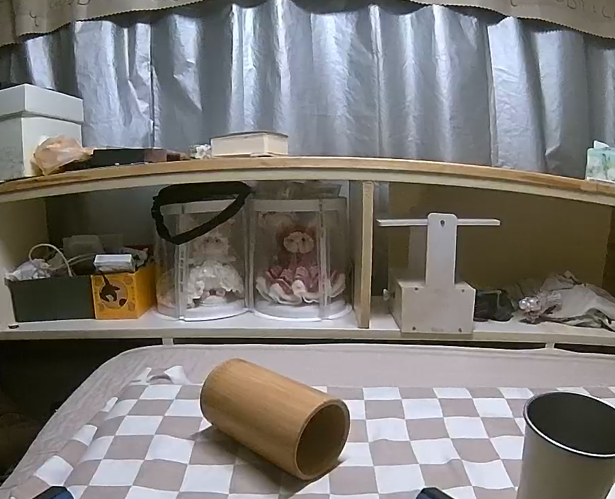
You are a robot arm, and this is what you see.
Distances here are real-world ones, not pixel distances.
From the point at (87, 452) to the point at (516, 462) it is 39.9 cm.
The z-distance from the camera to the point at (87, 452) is 41.3 cm.
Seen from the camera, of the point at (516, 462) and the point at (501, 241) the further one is the point at (501, 241).
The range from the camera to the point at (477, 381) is 67.5 cm.
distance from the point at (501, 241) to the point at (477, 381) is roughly 50.3 cm
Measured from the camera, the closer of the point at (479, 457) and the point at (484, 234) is the point at (479, 457).
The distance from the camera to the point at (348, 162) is 81.9 cm.
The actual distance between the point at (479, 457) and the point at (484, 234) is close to 74.6 cm.
